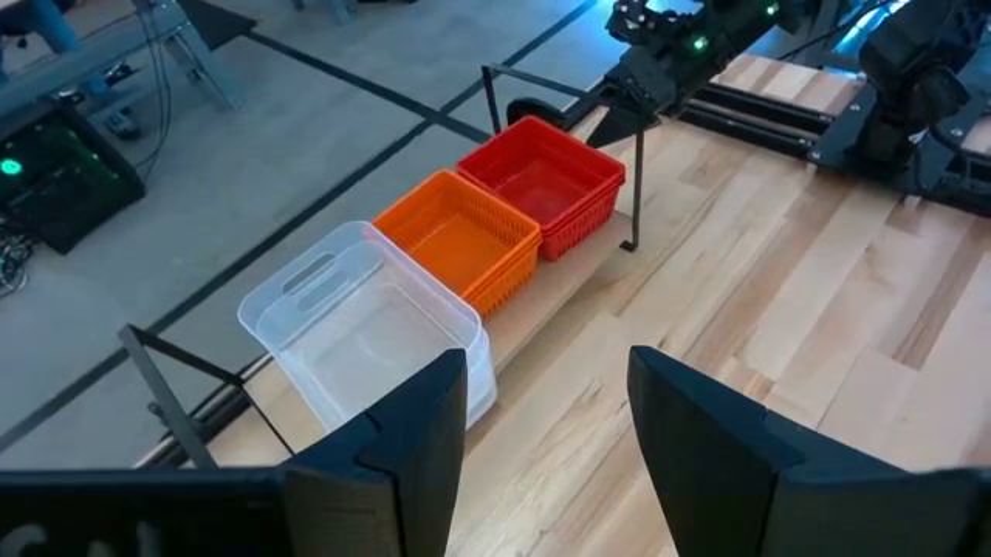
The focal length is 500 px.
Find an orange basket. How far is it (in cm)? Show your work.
Location: (469, 239)
Edges: (413, 189), (523, 282)
Size in pixels = √((523 - 413)² + (282 - 189)²) = 144 px
Physical size ≈ 15.6 cm
Depth = focal length × physical size / size in pixels = 500 × 15.6 / 144 = 54.2 cm
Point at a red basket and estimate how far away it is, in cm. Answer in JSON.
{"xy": [559, 180], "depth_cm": 58.2}
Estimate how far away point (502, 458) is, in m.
0.464
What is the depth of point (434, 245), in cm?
55.6
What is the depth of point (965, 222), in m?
0.523
